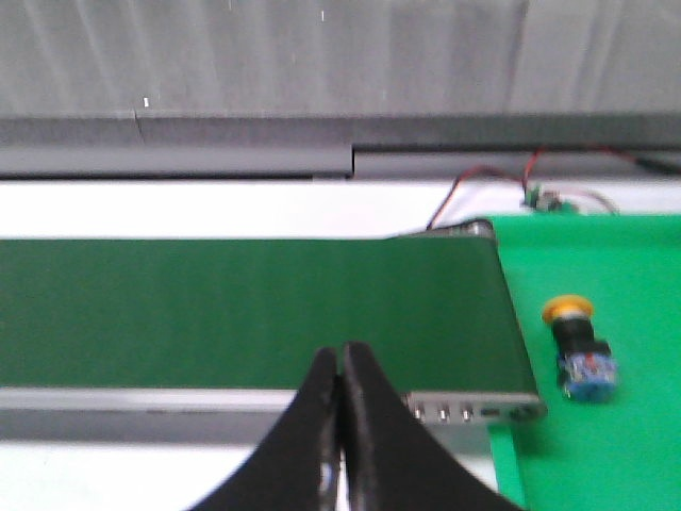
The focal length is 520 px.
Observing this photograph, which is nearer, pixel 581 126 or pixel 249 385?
pixel 249 385

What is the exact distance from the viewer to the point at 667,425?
359 mm

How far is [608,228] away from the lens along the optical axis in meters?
0.488

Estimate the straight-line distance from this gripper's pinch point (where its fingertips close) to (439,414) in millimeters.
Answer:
212

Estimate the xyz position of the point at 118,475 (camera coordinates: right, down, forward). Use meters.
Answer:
(-0.142, 0.151, 0.344)

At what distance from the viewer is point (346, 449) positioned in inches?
3.63

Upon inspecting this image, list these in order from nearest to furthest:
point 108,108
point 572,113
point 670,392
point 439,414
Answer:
point 439,414 < point 670,392 < point 572,113 < point 108,108

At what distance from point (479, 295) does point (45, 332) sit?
297mm

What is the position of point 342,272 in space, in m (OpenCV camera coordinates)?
(0.004, 0.022, 0.392)

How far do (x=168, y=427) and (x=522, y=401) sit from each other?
22.2cm

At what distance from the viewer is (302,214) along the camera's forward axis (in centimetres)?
55.5

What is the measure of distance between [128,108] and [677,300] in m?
0.566

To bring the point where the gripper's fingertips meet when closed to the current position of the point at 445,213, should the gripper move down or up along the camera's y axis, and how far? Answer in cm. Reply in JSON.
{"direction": "up", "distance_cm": 6.3}

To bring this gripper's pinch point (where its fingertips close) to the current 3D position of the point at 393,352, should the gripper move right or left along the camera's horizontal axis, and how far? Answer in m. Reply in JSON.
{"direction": "right", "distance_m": 0.033}

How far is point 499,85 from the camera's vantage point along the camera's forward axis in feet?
1.895

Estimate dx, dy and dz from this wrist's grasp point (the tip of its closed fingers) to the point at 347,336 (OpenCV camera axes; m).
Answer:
(0.004, 0.030, 0.228)

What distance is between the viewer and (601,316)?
1.428ft

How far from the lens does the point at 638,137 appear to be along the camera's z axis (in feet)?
1.772

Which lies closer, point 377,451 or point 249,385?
point 377,451

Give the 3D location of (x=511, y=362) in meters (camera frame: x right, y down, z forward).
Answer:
(0.107, 0.073, 0.324)

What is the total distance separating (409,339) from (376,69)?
38.1 centimetres

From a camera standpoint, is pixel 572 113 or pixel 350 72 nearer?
pixel 572 113

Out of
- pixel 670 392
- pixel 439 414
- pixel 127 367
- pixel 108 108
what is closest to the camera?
pixel 439 414

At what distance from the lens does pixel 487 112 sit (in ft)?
1.750

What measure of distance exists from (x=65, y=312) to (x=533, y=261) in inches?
15.37

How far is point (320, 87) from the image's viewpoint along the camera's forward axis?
58.8 cm

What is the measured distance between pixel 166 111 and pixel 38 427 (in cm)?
33.8
